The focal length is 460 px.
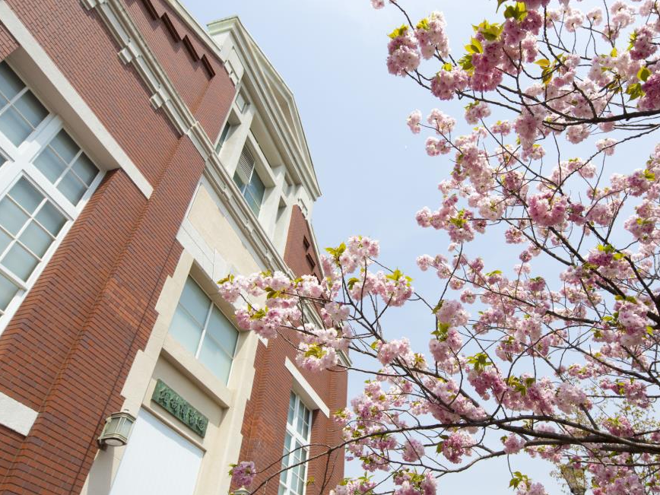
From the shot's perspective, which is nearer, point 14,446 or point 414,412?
point 14,446

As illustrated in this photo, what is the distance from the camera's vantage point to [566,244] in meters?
5.76

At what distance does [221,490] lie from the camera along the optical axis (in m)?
8.34

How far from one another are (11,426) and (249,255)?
675 cm

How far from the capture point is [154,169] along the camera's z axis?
8.74 meters

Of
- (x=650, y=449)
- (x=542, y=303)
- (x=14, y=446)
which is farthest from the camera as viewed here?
(x=542, y=303)

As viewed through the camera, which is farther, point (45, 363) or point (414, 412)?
point (414, 412)

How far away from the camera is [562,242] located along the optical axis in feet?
19.0

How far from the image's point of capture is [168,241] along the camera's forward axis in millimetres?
8475

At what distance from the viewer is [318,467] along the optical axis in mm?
12740

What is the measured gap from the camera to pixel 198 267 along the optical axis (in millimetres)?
9400

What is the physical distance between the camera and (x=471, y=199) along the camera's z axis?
6556 millimetres

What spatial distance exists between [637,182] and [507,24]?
12.6 ft

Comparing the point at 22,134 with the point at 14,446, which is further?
the point at 22,134

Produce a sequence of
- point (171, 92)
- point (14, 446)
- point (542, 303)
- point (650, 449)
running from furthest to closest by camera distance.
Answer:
point (171, 92)
point (542, 303)
point (14, 446)
point (650, 449)

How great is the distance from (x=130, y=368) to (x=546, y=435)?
224 inches

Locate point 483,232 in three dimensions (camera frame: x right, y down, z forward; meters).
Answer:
(2.23, -0.22, 6.41)

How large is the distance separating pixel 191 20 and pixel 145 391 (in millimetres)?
8686

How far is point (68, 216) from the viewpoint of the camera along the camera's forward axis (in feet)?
22.9

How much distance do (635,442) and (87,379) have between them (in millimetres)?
6276

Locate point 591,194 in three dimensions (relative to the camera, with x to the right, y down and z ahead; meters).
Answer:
(3.93, -0.80, 6.47)

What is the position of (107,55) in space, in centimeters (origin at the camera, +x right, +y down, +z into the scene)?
(-356, -312, 805)

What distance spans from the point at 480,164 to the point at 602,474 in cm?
414
